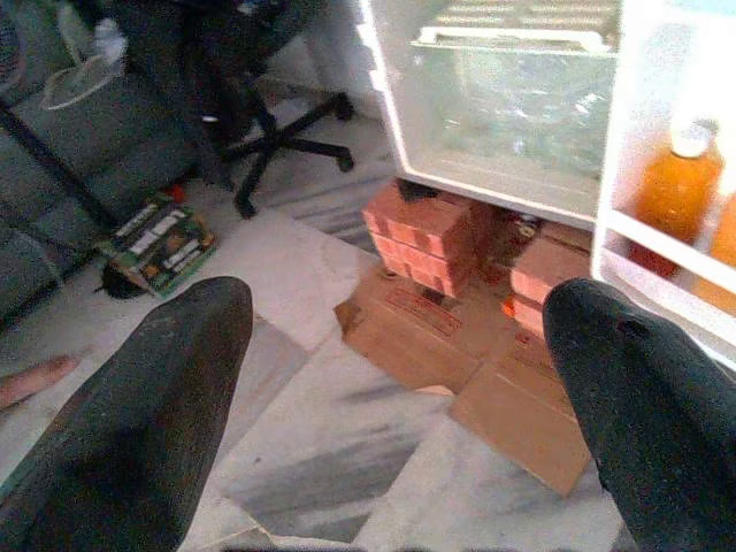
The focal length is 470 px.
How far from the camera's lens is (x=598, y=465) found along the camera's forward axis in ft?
0.262

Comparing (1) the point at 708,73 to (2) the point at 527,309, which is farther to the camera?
(2) the point at 527,309

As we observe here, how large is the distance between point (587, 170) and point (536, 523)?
0.567 m

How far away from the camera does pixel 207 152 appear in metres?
1.135

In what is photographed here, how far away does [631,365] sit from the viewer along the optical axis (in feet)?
0.229

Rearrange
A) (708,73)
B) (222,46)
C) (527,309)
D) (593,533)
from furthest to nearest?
(222,46)
(527,309)
(593,533)
(708,73)

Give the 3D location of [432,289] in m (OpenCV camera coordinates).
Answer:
(0.134, 0.024, 1.015)

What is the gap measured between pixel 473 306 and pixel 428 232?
19.6cm

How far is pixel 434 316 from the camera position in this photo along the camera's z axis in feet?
3.197

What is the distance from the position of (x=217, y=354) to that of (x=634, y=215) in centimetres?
55.4

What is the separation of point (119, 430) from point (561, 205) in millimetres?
789

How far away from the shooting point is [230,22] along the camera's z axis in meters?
1.019

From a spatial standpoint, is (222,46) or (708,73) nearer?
(708,73)

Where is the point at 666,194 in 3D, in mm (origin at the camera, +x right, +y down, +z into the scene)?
(309, -87, 483)

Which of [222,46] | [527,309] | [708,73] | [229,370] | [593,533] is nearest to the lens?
[229,370]

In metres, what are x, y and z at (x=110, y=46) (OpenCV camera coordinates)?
(-0.595, -0.530, 1.055)

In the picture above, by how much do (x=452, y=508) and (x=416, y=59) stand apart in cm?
76.0

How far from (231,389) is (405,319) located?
91.1 cm

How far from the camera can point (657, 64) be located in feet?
1.320

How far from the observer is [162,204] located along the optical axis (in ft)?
4.203

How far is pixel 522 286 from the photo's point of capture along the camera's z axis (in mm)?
778

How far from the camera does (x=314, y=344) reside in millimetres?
1031

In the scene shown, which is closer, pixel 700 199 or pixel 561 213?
pixel 700 199
